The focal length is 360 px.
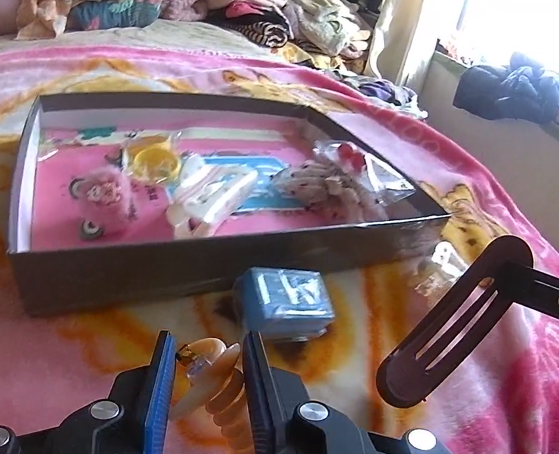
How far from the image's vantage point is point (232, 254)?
0.169 metres

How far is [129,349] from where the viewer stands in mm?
143

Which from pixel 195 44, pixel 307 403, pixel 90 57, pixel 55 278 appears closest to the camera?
pixel 307 403

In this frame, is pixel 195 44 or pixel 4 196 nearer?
pixel 4 196

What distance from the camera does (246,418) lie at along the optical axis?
0.346 feet

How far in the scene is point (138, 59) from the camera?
53.9 cm

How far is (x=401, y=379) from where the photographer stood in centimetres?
16.0

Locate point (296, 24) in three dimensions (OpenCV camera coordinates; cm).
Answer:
(12.9, -100.9, 160.3)

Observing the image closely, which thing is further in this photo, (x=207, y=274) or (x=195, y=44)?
(x=195, y=44)

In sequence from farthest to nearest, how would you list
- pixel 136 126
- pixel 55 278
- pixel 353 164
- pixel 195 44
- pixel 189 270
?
pixel 195 44 → pixel 136 126 → pixel 353 164 → pixel 189 270 → pixel 55 278

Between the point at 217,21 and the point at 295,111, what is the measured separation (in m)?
1.462

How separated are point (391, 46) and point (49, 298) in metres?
2.016

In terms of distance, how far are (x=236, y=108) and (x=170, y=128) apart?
0.257ft

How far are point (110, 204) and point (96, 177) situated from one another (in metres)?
0.019

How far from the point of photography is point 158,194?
0.785 ft

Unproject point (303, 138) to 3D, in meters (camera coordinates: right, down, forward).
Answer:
(0.030, -0.104, 0.419)

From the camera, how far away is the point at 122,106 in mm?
307

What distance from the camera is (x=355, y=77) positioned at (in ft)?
5.340

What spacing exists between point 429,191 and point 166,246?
368mm

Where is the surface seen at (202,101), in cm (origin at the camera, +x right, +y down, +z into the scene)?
(-7.5, -13.2, 35.1)

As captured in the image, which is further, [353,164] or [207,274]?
[353,164]

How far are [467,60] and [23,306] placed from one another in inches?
87.45

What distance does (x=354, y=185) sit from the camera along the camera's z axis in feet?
0.910
